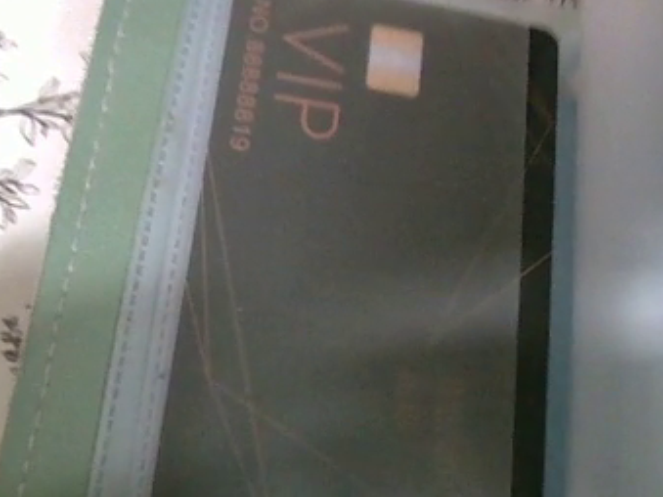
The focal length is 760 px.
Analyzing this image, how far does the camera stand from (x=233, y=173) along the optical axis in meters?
0.11

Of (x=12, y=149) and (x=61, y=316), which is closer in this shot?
(x=61, y=316)

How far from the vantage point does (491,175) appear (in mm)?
117

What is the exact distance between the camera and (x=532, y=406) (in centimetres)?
11.1

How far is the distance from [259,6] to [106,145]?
0.03 metres

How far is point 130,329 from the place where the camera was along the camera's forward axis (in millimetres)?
105

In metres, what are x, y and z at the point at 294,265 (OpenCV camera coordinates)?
(-0.005, 0.002, 0.111)

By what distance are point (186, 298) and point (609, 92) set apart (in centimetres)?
7.3

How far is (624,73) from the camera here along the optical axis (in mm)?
119

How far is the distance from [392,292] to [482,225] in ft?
0.06

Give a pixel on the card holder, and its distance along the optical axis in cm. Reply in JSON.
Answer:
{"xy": [85, 306], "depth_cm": 10.4}

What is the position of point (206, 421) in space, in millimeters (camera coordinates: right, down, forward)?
(-17, 23, 104)

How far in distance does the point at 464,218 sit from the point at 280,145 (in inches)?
1.17

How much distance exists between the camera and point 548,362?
11.3 cm

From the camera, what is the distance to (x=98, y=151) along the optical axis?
108mm

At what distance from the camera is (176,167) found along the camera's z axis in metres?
0.11

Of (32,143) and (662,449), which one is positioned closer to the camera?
(662,449)

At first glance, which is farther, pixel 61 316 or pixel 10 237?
pixel 10 237
